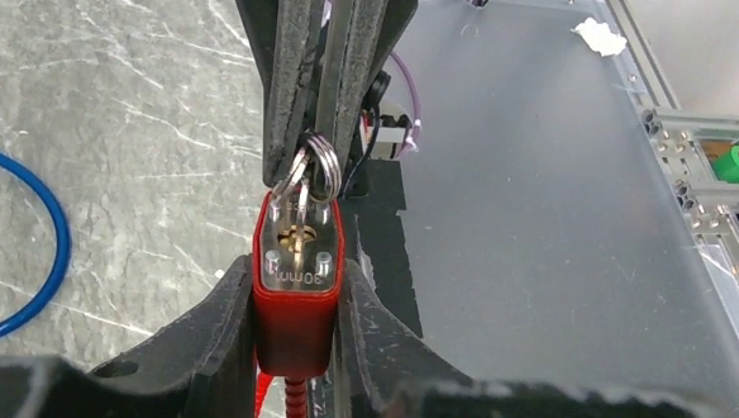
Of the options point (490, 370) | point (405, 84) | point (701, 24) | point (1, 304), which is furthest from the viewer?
point (701, 24)

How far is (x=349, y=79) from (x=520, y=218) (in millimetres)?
592

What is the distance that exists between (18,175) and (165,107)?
171mm

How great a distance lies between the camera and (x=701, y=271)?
2.284 ft

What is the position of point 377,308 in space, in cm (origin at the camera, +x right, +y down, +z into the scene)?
(0.1, 1.9, 10.5)

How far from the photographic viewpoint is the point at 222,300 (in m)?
0.105

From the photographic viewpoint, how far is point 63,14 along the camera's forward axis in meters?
0.638

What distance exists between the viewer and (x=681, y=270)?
689 mm

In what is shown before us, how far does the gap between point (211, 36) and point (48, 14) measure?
0.197 metres

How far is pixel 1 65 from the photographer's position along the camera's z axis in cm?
58.2

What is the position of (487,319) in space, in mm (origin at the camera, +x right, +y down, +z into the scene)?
(123, 116, 585)

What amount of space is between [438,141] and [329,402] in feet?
1.122

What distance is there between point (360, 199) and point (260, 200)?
111mm

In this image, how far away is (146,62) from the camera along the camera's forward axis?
2.079 feet

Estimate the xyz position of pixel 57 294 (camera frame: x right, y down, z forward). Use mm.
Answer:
(-289, 79, 483)

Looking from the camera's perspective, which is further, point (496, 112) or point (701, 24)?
point (701, 24)

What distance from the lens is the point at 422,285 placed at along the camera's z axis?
584mm

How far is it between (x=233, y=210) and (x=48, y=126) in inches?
8.74

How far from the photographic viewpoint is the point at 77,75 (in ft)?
1.973

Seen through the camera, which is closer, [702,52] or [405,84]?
[405,84]

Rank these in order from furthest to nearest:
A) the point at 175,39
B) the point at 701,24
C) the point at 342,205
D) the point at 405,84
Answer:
the point at 701,24 > the point at 405,84 > the point at 175,39 > the point at 342,205

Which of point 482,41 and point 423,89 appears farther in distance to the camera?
point 482,41

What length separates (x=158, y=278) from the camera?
51.5 cm
